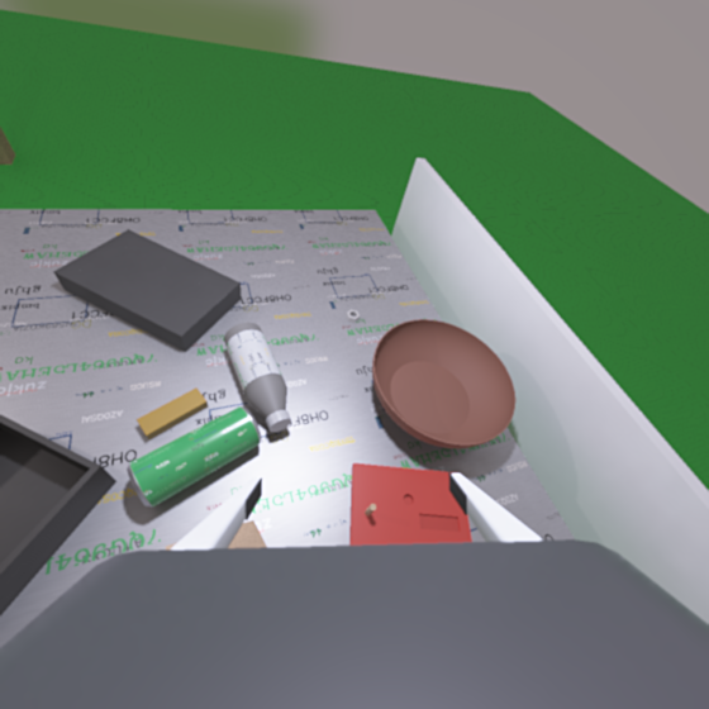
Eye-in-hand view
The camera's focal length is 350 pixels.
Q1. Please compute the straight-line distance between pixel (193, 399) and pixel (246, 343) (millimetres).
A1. 98

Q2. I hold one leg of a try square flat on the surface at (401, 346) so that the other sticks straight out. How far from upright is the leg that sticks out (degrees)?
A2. 47

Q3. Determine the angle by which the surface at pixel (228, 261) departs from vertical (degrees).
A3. 90

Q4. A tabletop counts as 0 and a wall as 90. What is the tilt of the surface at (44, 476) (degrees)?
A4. 0

